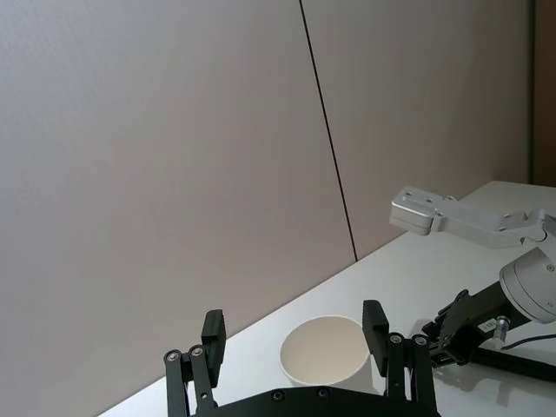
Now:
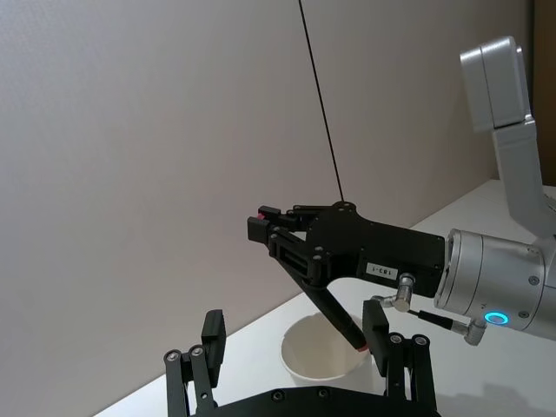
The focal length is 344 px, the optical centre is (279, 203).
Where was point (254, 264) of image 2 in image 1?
[256, 265]
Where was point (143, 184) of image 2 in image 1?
[146, 185]
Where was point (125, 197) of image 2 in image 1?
[128, 198]
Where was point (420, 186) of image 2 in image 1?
[421, 186]
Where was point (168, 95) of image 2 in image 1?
[171, 97]
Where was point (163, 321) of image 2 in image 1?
[166, 321]
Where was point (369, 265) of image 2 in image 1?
moved
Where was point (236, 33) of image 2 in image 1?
[238, 35]
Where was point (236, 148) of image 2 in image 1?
[238, 149]
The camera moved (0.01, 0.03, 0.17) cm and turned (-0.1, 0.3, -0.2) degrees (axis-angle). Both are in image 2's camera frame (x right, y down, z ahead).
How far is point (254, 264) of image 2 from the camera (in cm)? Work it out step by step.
In image 1: (256, 265)
Lens distortion: small
With the camera's turn undone = (256, 265) rotated by (0.1, -0.3, 0.2) degrees = (254, 264)
Disparity in x = 254 - 254 = 0 px, too small to triangulate
Estimated depth: about 54.2 cm
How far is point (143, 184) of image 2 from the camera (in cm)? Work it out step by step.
In image 1: (146, 185)
Lens distortion: small
With the camera's turn undone = (146, 185) rotated by (0.1, -0.3, 0.2) degrees = (144, 184)
Disparity in x = 144 - 143 = 1 px, too small to triangulate
Estimated depth: about 44.0 cm
